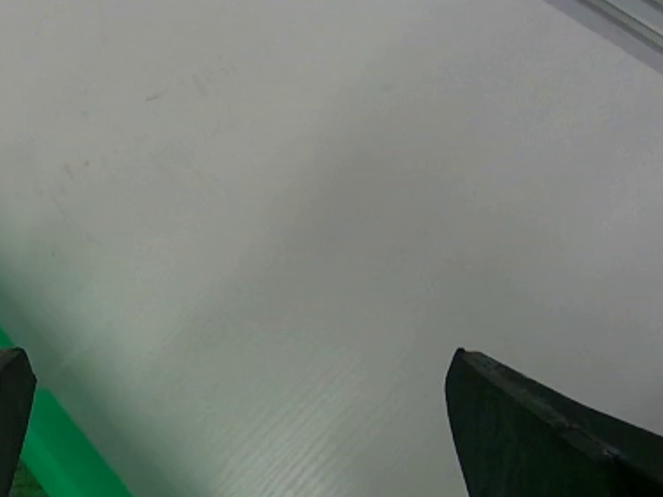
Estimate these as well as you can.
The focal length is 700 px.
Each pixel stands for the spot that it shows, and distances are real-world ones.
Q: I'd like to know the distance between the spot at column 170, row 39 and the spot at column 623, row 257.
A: around 28 centimeters
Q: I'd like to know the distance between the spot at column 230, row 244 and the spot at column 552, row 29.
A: around 20 centimeters
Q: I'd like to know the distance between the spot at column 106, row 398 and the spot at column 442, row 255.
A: around 19 centimeters
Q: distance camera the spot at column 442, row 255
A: around 35 centimeters
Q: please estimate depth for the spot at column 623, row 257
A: around 34 centimeters
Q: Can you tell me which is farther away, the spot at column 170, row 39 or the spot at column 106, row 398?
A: the spot at column 170, row 39
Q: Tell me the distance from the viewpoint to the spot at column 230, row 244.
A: around 37 centimeters
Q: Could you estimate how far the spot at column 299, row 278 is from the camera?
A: around 36 centimeters
